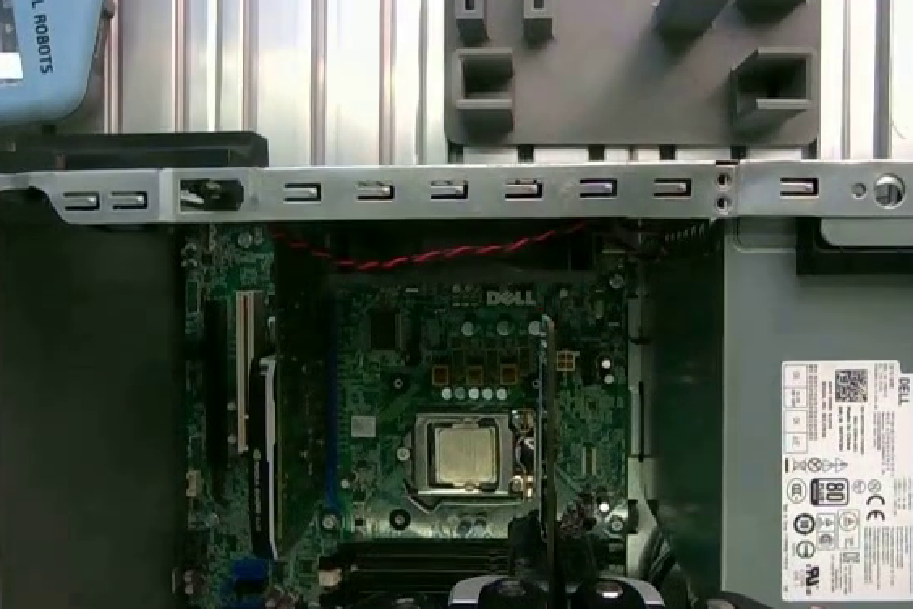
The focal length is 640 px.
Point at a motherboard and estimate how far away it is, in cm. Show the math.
Pixel: (366, 407)
Opposite edges: (187, 440), (627, 442)
Apparent size = sqrt((627 - 187)^2 + (442 - 440)^2) = 440 px
Physical size ≈ 24.2 cm
Depth = focal length * physical size / apparent size = 640 * 24.2 / 440 = 35.2 cm
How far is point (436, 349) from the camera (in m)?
0.35
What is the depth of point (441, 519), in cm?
34.9
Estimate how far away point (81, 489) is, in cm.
27.5
